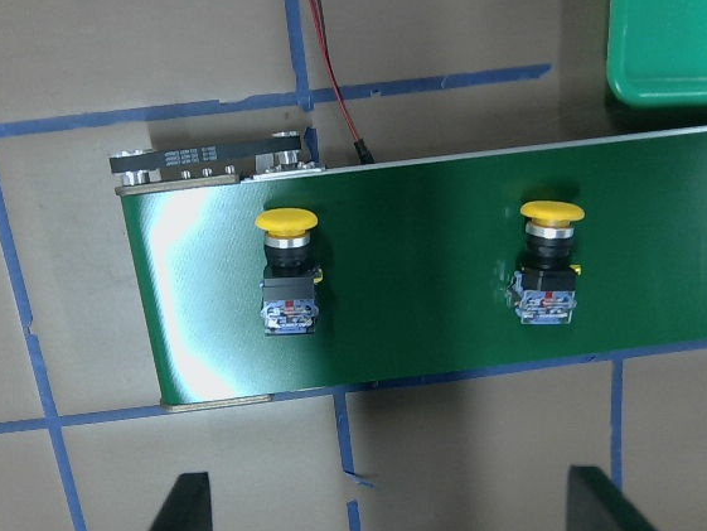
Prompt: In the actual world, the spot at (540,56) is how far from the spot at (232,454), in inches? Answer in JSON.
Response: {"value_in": 15.9}

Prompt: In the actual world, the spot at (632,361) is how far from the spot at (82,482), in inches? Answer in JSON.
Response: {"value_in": 19.0}

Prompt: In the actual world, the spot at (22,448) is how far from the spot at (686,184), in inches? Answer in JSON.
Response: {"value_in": 21.7}

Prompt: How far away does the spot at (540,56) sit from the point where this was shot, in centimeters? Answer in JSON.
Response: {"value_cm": 43.7}

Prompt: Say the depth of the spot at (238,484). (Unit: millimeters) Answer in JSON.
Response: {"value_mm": 506}

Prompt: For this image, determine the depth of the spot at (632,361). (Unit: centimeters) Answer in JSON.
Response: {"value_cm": 50.4}

